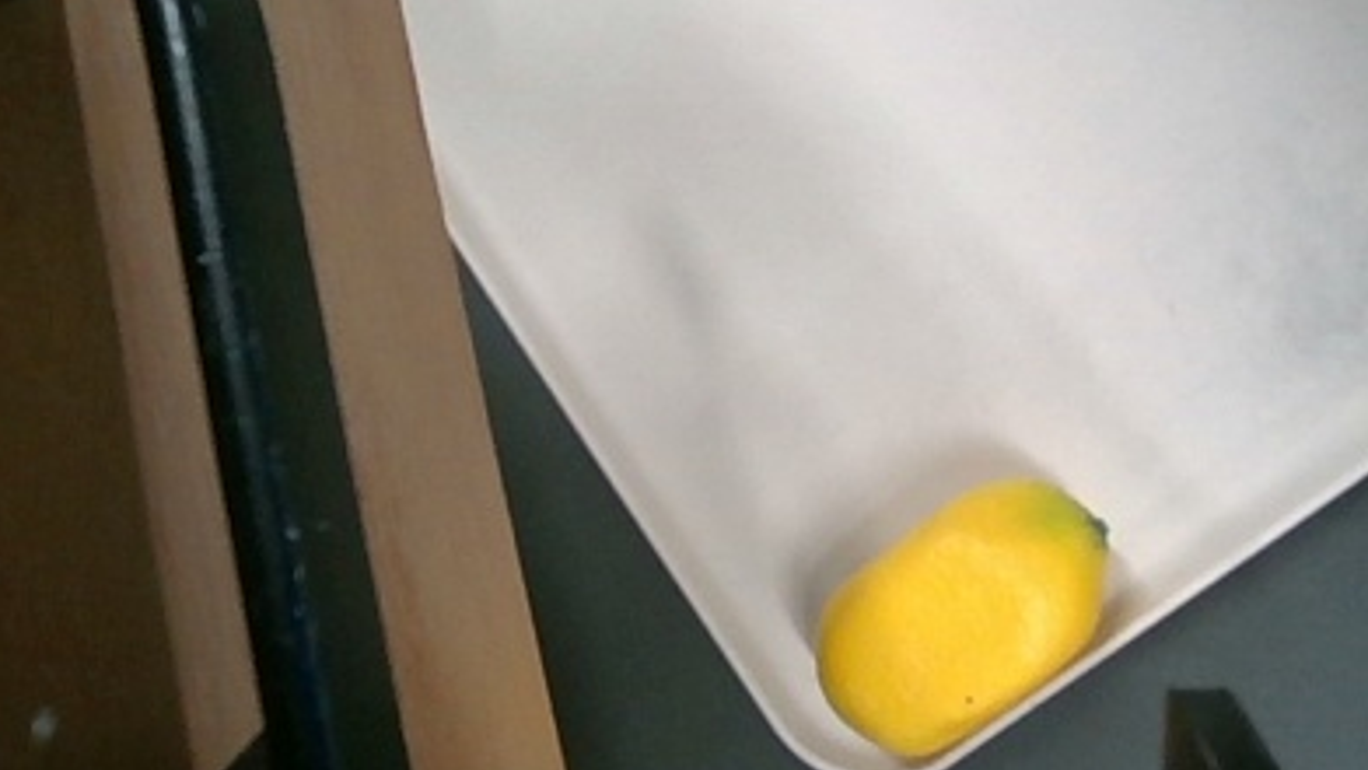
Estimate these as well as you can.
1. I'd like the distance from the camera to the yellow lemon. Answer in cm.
33.0 cm
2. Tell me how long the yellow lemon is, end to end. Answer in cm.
8.2 cm
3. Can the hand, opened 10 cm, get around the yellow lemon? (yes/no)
yes
